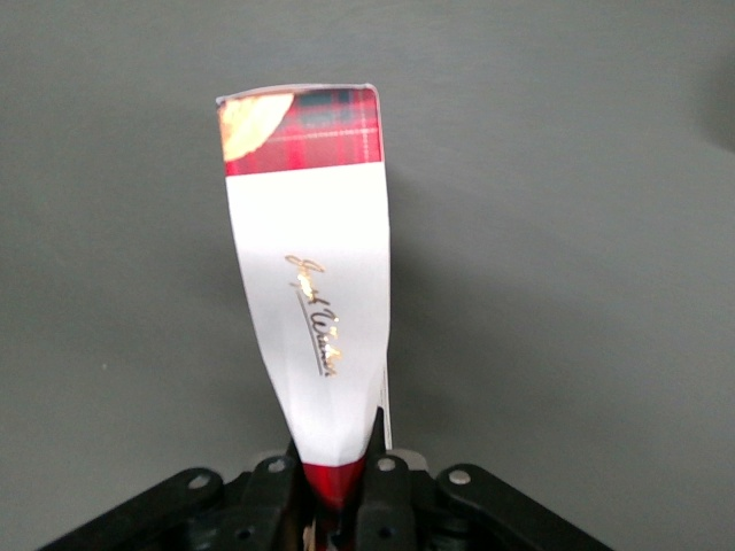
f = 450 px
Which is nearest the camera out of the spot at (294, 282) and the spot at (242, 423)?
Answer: spot at (294, 282)
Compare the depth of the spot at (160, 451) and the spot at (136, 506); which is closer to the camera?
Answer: spot at (136, 506)
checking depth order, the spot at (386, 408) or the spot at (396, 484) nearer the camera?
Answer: spot at (396, 484)
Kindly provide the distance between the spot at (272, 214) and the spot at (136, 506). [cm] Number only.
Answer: 7
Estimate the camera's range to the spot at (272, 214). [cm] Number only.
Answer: 11
